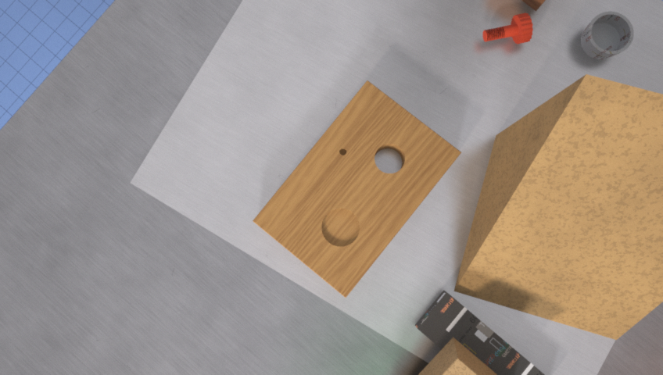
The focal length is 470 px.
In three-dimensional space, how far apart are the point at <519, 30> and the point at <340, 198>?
20.7 cm

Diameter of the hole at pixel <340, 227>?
3.1 cm

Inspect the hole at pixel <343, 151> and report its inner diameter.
0.6 cm

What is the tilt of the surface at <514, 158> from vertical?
0°

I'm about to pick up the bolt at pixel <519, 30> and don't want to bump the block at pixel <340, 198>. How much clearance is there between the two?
9.2 cm

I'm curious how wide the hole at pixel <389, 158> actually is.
2.5 cm

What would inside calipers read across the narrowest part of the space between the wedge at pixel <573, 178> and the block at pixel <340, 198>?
2.8 cm

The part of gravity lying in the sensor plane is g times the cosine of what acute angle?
84°

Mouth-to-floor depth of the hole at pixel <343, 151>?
0.4 cm

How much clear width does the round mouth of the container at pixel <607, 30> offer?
3.2 cm

